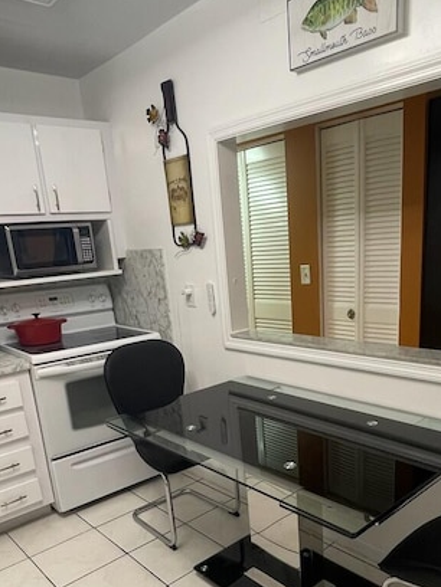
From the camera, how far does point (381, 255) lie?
11.2 ft

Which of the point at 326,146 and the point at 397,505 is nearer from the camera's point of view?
the point at 397,505

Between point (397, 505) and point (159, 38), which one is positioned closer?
point (397, 505)

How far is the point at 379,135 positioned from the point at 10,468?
3.04 m

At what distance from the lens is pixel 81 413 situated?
2.73 metres

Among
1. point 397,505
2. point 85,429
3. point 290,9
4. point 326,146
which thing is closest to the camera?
point 397,505

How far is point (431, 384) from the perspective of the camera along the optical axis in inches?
70.1

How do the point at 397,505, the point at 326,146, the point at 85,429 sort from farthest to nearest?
the point at 326,146, the point at 85,429, the point at 397,505

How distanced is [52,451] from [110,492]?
0.46m

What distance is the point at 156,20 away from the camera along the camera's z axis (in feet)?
9.19

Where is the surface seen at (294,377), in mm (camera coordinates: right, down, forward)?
(363, 430, 2307)

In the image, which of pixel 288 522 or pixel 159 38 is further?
pixel 159 38

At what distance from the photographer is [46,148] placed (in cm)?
303

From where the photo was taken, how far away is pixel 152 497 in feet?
9.25

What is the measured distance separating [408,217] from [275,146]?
4.44ft

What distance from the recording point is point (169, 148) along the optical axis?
2.90m

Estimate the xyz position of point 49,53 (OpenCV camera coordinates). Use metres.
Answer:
(-0.95, -1.28, 3.17)

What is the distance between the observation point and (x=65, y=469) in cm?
265

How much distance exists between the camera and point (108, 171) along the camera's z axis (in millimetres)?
3272

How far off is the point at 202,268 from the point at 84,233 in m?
0.87

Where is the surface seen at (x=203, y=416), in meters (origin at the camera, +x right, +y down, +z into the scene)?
(-0.07, 0.56, 2.07)

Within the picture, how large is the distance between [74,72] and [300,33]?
1866 millimetres

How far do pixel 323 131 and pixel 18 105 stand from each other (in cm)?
202
